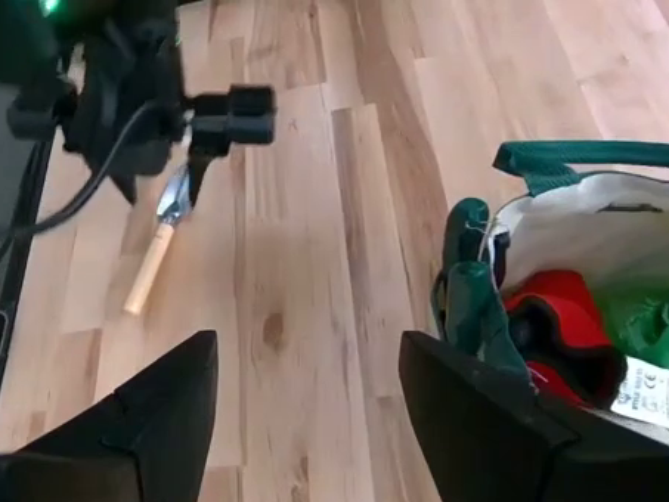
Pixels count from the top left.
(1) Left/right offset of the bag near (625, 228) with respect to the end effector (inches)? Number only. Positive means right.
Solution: +7.1
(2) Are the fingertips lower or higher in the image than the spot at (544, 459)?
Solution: higher
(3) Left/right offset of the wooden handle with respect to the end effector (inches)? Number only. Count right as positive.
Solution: -4.7
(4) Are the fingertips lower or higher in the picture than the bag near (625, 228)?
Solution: lower
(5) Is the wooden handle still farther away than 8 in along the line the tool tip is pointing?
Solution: yes
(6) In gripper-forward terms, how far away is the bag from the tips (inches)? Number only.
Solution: 5.9
